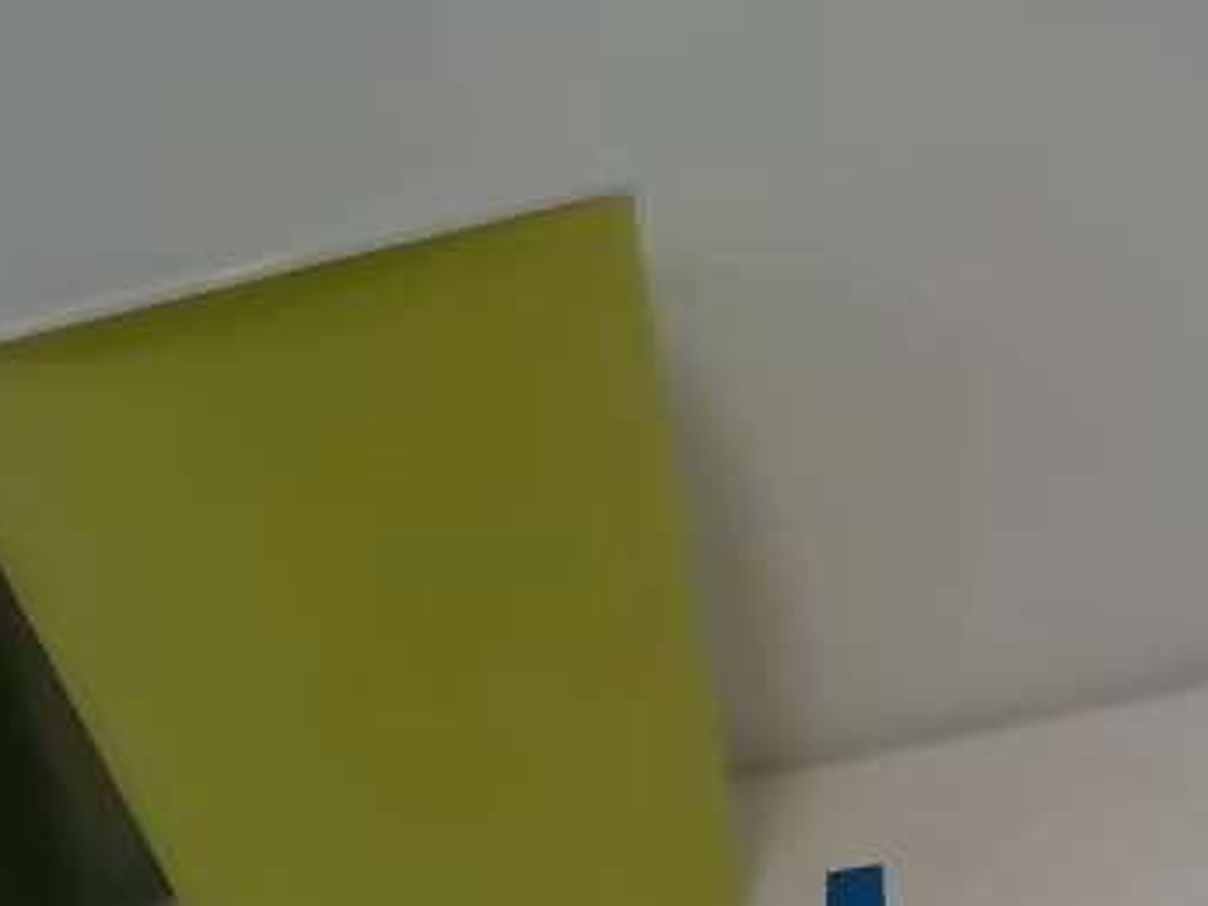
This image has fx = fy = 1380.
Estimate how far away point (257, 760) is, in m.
0.334
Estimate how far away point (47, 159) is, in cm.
45.6
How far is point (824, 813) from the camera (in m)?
0.499
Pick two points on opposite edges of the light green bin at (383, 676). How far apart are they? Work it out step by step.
Real span ≈ 16.5 cm
Edges: (104, 761), (700, 616)
Span in pixels = √((700 - 104)² + (761 - 616)²) = 613 px
